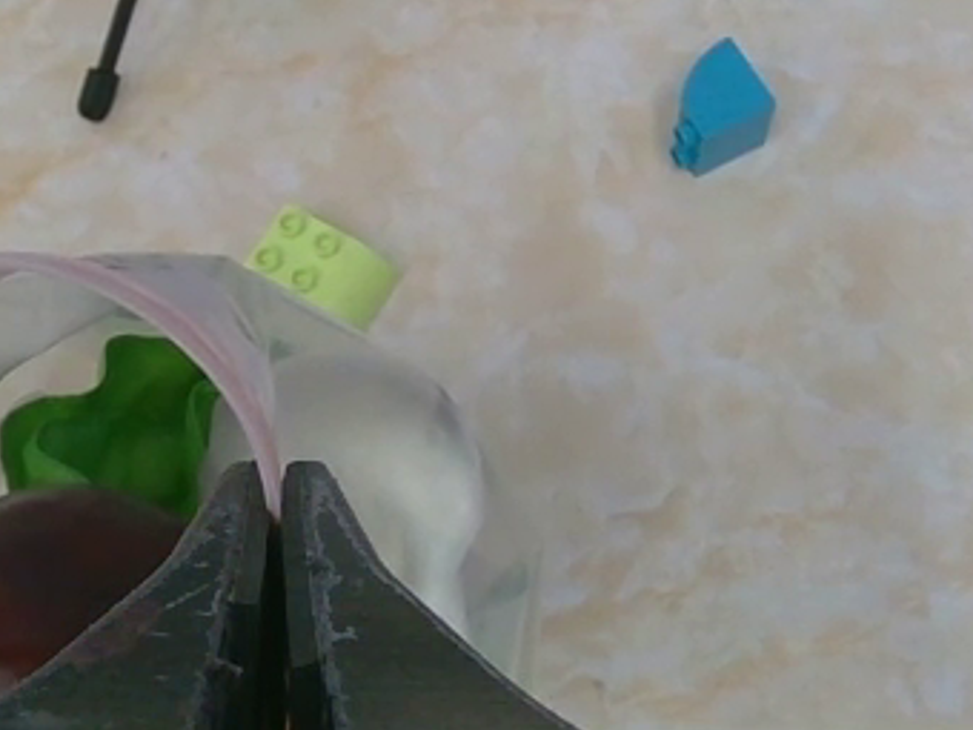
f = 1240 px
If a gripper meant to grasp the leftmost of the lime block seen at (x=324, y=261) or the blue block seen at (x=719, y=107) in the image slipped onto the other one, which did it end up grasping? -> the blue block
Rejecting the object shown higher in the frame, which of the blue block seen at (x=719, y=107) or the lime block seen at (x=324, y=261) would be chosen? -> the lime block
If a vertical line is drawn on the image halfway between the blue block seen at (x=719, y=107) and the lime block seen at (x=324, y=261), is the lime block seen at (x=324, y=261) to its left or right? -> left
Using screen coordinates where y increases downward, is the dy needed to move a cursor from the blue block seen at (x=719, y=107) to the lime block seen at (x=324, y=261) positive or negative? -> positive
